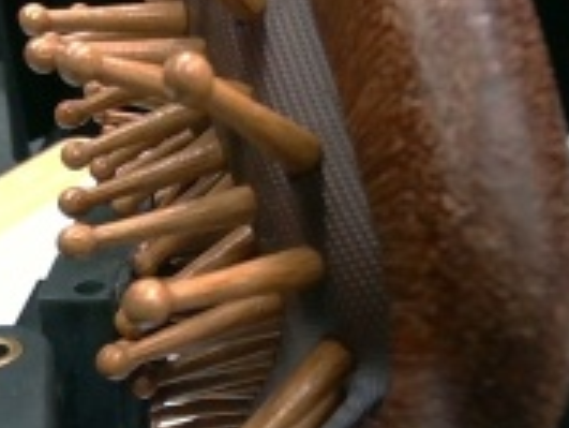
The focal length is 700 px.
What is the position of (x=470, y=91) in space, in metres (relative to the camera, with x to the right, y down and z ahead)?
(0.015, -0.010, 0.060)

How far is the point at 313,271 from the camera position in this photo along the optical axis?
7.9 cm

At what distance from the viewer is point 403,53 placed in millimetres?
62

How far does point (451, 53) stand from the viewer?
0.061 m

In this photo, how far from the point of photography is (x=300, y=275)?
0.258ft

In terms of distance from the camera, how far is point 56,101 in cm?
155.1

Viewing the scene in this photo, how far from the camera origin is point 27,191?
2.091 ft

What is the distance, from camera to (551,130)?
0.061 m

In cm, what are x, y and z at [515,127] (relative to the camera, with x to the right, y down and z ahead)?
(1.9, -0.7, 6.0)

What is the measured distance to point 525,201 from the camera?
2.35 inches

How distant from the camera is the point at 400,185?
63 mm

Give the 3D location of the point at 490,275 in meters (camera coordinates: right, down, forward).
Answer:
(0.017, 0.005, 0.060)
